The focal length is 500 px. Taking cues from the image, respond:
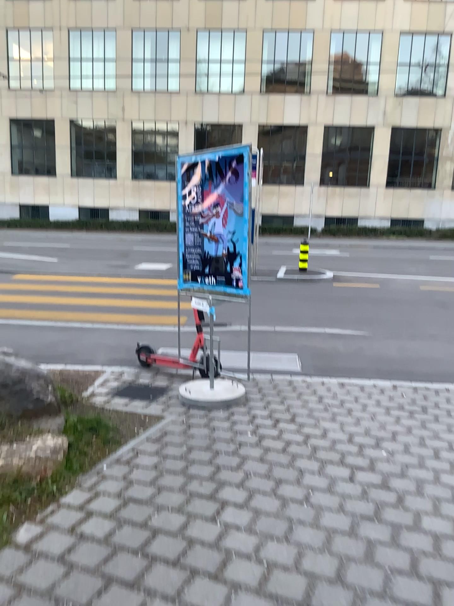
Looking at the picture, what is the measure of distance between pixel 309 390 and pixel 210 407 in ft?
3.78

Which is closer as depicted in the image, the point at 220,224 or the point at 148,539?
the point at 148,539

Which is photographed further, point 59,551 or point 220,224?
point 220,224

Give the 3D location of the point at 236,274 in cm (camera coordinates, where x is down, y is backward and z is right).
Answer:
(-19, -435, 9)

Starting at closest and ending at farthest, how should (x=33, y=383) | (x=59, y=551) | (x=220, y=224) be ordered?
(x=59, y=551) → (x=33, y=383) → (x=220, y=224)

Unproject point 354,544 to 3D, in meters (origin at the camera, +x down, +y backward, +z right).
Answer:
(1.21, -2.47, 0.63)

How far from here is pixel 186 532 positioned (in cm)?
250

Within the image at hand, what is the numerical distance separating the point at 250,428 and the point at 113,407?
1170 mm

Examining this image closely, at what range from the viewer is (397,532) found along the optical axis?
2586 millimetres

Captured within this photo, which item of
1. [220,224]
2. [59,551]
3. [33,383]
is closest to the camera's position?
[59,551]

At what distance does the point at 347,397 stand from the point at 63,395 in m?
2.58

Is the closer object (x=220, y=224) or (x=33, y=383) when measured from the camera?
(x=33, y=383)

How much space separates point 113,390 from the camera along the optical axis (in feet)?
14.9

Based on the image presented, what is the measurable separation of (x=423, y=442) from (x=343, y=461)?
2.45 ft

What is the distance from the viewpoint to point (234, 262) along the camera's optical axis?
4.35 metres

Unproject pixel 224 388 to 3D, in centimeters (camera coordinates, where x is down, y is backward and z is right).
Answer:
(86, -471, -1)

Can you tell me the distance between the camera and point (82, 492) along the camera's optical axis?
2.86m

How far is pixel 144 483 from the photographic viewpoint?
9.80 ft

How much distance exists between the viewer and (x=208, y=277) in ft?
15.2

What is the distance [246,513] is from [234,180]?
2661 mm

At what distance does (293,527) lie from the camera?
2.58 metres

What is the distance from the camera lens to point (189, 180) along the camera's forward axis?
4.66 m

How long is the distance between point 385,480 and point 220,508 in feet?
3.62
